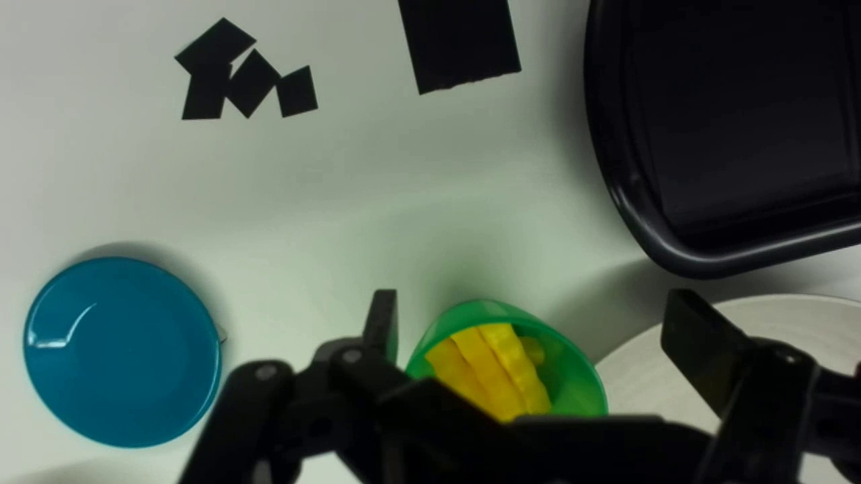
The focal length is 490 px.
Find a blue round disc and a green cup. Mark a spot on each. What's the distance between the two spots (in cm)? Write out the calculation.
Blue round disc: at (124, 353), depth ≈ 24.8 cm
Green cup: at (572, 366), depth ≈ 20.0 cm
Offset in the image plane ≈ 21.1 cm
Depth offset = 24.8 − 20.0 = 4.8 cm
Distance = √(offset in the image plane² + depth offset²) = √(21.1² + 4.8²) = 21.6 cm
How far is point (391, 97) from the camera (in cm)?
23.6
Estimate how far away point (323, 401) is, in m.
0.112
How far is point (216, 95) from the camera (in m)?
0.236
